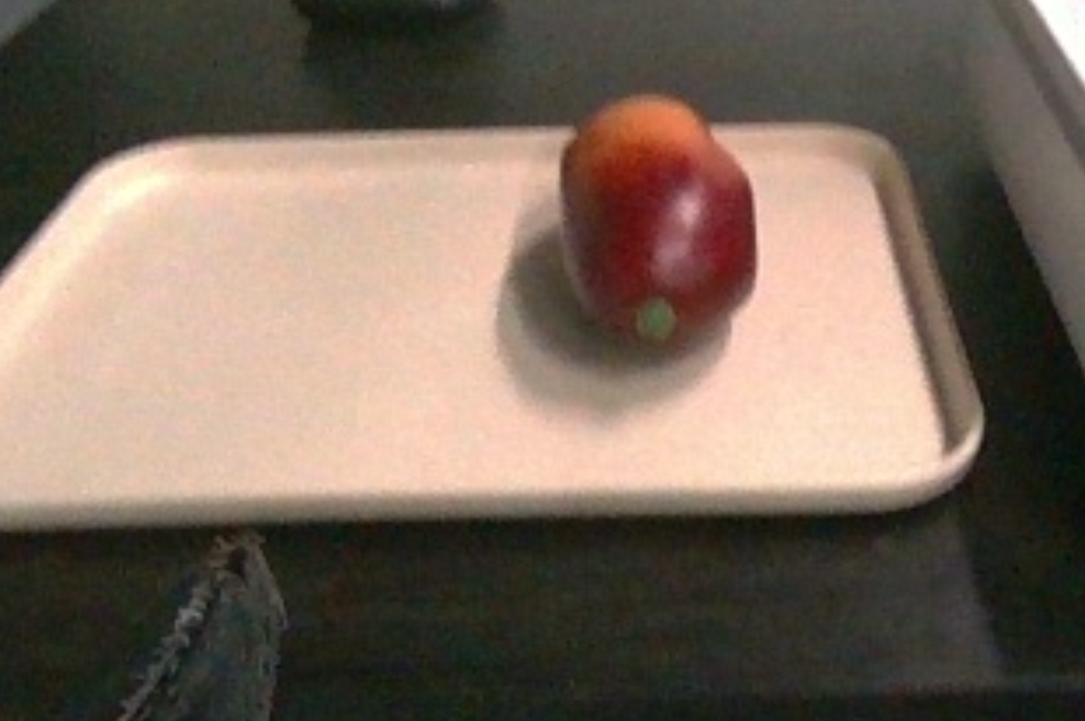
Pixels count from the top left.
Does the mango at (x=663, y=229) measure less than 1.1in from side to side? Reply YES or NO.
NO

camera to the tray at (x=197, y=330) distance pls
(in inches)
17.6in

